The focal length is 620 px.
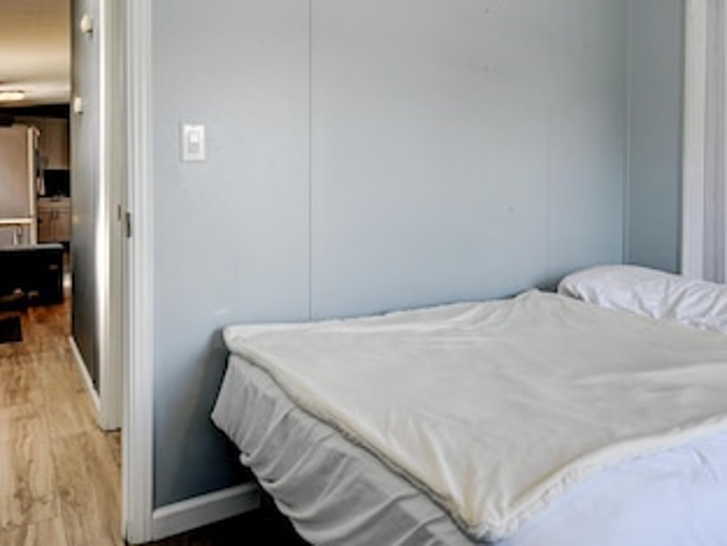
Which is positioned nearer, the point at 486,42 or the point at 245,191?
the point at 245,191

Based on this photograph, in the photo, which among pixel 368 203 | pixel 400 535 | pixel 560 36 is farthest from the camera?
pixel 560 36

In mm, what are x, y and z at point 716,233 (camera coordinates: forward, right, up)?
(2970, 1731, 203)

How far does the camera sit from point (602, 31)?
3118 millimetres

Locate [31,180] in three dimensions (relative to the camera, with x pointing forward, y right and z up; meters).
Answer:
(7.46, -3.89, 1.14)

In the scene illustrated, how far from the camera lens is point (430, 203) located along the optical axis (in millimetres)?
2629

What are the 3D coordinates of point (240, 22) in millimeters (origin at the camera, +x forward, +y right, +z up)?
(2108, -427, 882)

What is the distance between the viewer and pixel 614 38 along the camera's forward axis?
3171mm

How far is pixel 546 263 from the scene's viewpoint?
304cm

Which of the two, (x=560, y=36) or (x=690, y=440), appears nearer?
(x=690, y=440)

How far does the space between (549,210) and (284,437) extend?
74.1 inches

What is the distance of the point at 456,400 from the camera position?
5.15 ft

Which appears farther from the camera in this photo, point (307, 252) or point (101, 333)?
point (101, 333)

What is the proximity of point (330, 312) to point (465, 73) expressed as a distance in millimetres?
1195

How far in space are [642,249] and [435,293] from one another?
134 centimetres

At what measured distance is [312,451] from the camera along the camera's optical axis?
1.55m

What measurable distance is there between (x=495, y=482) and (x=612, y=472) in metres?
0.22

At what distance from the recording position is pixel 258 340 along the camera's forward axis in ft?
6.78

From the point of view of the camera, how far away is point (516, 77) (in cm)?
282

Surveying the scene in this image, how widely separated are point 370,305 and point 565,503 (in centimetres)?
149

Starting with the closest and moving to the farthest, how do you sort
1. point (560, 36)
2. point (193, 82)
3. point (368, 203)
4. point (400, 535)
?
point (400, 535) → point (193, 82) → point (368, 203) → point (560, 36)

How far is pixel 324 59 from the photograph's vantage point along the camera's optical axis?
2.29m

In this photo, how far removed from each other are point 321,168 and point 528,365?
41.3 inches
